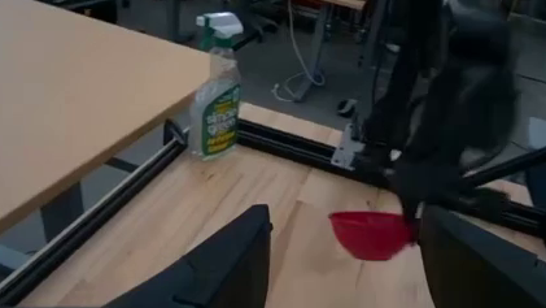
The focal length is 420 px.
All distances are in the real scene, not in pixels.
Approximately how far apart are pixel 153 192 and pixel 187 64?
48.3 cm

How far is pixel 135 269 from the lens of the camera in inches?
23.52

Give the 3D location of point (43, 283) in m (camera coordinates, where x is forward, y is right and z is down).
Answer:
(0.559, -0.288, 0.164)

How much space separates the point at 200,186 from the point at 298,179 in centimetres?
19.1

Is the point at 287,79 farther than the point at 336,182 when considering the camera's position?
Yes

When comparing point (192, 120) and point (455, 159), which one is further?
point (192, 120)

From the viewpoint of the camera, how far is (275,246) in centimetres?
67.1

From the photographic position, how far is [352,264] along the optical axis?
0.659 m

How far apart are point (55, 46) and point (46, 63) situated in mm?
103

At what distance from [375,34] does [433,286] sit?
139.85 inches

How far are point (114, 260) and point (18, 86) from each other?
49.2cm

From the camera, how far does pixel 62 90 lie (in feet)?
2.976

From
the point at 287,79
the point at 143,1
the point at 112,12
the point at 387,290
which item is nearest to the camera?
the point at 387,290

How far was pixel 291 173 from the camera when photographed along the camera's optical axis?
844mm

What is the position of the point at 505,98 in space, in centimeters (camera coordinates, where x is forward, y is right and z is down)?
(38.2, 22.4, -5.4)

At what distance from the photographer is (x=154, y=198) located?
72.8 cm

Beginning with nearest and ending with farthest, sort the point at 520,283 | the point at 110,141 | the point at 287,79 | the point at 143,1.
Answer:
1. the point at 520,283
2. the point at 110,141
3. the point at 287,79
4. the point at 143,1

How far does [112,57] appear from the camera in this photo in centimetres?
107.5

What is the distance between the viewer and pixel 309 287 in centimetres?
60.8

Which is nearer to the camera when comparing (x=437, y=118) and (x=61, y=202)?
(x=437, y=118)

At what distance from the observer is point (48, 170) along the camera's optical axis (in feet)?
2.257

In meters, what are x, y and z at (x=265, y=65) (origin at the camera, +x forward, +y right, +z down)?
(3.621, -0.057, -0.753)

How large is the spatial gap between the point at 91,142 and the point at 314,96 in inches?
101.73
